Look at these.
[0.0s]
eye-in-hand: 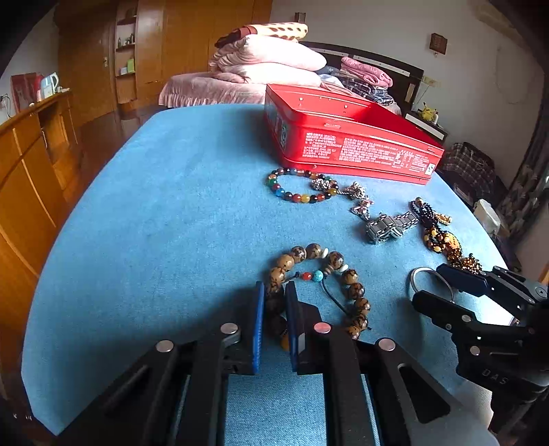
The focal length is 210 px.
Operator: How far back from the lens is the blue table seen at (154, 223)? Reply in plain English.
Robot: Relative to the camera, the blue table seen at (154, 223) sits at a depth of 15.5 cm.
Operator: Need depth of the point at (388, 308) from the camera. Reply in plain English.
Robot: The point at (388, 308) lies at roughly 12.6 cm from the camera.
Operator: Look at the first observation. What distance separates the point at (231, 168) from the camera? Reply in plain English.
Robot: The scene depth at the point at (231, 168) is 21.9 cm.
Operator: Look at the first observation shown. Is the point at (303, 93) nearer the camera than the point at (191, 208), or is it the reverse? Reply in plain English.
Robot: Comparing the point at (303, 93) and the point at (191, 208), the smaller distance from the camera belongs to the point at (191, 208).
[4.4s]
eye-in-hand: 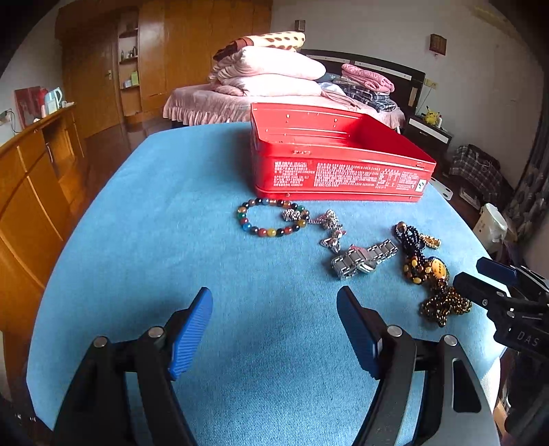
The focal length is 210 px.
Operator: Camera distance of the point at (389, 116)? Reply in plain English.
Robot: In camera coordinates, the point at (389, 116) has a depth of 154.5 cm.
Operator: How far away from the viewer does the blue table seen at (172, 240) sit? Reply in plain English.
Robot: Along the camera's viewing axis, the blue table seen at (172, 240) is 18.2 cm out.
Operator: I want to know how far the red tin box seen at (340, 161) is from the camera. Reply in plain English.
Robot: Measured from the camera, the red tin box seen at (340, 161) is 20.5 cm away.
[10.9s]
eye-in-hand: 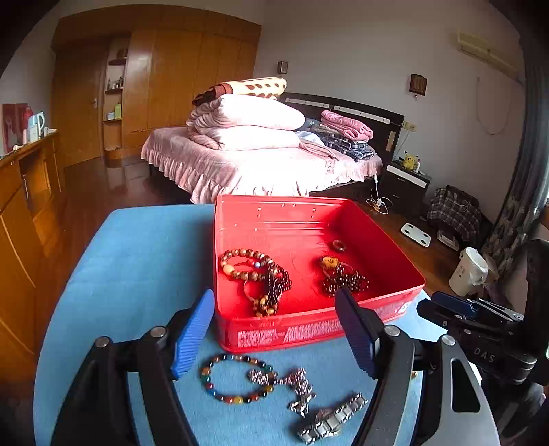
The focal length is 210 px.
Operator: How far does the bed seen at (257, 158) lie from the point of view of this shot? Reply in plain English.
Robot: The bed seen at (257, 158) appears at a camera distance of 103.9 cm.
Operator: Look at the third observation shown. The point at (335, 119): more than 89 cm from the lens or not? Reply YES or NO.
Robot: YES
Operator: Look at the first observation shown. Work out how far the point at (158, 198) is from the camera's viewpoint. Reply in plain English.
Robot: The distance from the camera to the point at (158, 198) is 17.6 cm.
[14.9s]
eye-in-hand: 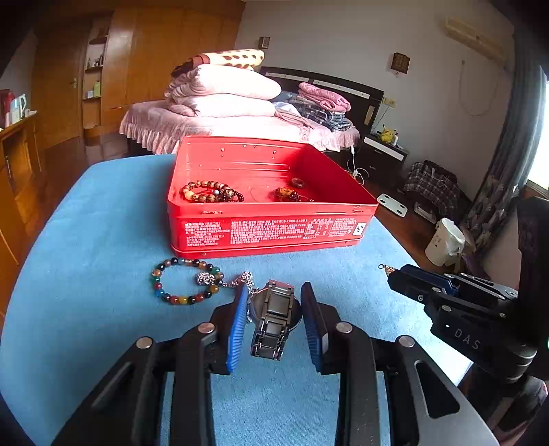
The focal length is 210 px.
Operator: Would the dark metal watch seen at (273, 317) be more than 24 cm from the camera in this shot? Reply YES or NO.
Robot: NO
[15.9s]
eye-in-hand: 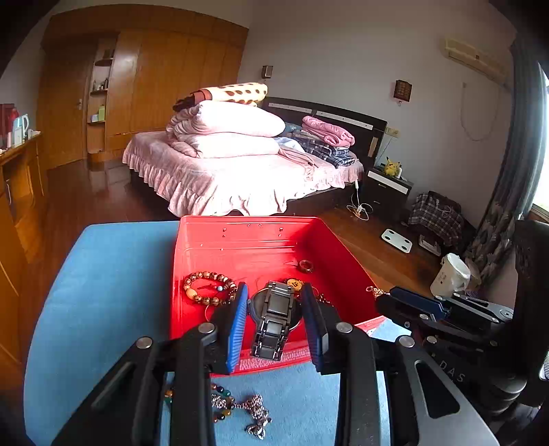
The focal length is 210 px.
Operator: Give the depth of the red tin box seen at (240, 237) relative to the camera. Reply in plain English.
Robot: The scene depth at the red tin box seen at (240, 237) is 36.7 cm.
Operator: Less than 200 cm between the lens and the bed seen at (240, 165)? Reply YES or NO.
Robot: YES
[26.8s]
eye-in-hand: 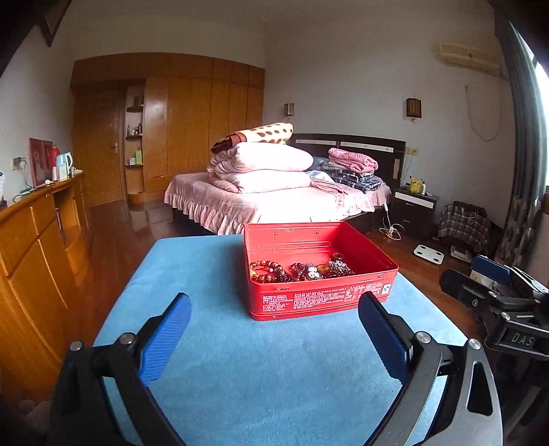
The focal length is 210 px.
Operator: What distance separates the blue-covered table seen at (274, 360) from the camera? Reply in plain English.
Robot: The blue-covered table seen at (274, 360) lies at roughly 22.9 cm from the camera.
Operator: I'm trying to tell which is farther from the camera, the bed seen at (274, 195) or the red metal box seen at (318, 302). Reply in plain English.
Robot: Checking the bed seen at (274, 195) against the red metal box seen at (318, 302), the farther from the camera turns out to be the bed.
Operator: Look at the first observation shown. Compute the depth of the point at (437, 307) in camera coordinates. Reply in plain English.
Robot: In camera coordinates, the point at (437, 307) has a depth of 10.7 cm.
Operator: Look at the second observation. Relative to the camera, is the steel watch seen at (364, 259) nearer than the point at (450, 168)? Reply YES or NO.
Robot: YES
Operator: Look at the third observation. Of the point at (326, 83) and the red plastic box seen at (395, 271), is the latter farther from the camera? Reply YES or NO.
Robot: NO
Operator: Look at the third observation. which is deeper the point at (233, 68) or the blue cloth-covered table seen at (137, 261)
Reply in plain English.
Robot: Depth comparison of the point at (233, 68) and the blue cloth-covered table seen at (137, 261): the farther is the point at (233, 68).
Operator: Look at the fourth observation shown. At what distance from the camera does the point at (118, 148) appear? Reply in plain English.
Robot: Looking through the camera, the point at (118, 148) is about 183.2 cm away.
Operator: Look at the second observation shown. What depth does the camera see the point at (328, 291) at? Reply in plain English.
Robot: The distance from the camera to the point at (328, 291) is 15.7 cm.
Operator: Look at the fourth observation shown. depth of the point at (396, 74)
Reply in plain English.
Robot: The point at (396, 74) appears at a camera distance of 158.5 cm.
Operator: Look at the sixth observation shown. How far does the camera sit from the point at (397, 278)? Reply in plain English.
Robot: The distance between the camera and the point at (397, 278) comes out to 39.7 cm.
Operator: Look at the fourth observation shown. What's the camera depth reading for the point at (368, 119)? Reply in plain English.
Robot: The picture puts the point at (368, 119) at a depth of 203.1 cm.
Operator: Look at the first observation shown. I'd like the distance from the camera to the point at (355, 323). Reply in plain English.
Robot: The camera sees the point at (355, 323) at a depth of 11.4 cm.
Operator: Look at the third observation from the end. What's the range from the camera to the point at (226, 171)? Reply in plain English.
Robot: From the lens, the point at (226, 171) is about 38.3 cm away.
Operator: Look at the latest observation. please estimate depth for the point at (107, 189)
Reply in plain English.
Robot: By my estimate, the point at (107, 189) is 276.1 cm from the camera.
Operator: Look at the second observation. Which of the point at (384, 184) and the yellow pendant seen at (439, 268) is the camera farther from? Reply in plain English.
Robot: Of the point at (384, 184) and the yellow pendant seen at (439, 268), the more remote from the camera is the point at (384, 184).
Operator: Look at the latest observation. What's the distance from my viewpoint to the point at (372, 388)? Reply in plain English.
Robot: The point at (372, 388) sits 17.8 cm from the camera.
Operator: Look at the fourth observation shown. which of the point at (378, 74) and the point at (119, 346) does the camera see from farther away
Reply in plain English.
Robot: Of the point at (378, 74) and the point at (119, 346), the one farther from the camera is the point at (378, 74).
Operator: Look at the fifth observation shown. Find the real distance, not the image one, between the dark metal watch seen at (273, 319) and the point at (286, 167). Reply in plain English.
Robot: A string stretched from the dark metal watch seen at (273, 319) to the point at (286, 167) would measure 121.7 cm.
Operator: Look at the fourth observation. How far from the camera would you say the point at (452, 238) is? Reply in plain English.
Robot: The point at (452, 238) sits 101.2 cm from the camera.
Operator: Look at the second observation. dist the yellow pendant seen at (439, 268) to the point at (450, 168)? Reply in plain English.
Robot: The vector from the yellow pendant seen at (439, 268) to the point at (450, 168) has a length of 222.4 cm.
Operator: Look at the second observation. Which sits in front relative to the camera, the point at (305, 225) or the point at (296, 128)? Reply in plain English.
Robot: The point at (305, 225) and the point at (296, 128) differ in depth, and the closer of them is the point at (305, 225).
